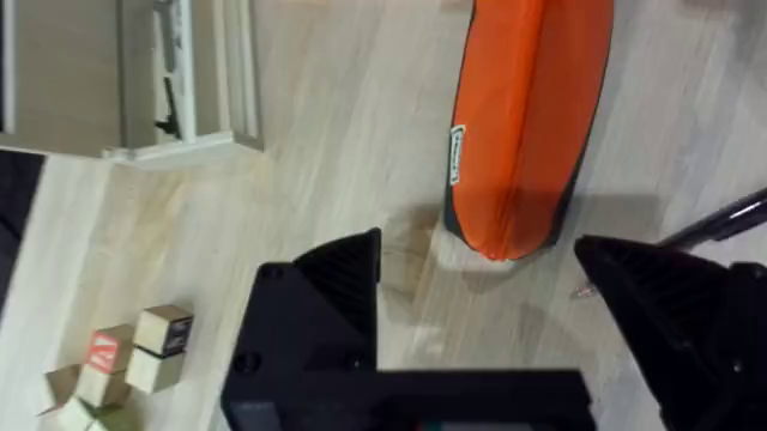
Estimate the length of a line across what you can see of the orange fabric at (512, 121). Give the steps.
Actual size ≈ 8.1 cm
Opposite edges: (455, 111), (586, 135)
Size in pixels = sqrt((586 - 455)^2 + (135 - 111)^2) = 133 px
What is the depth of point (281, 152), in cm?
36.8
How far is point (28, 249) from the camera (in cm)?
45.2
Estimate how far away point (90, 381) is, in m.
0.376
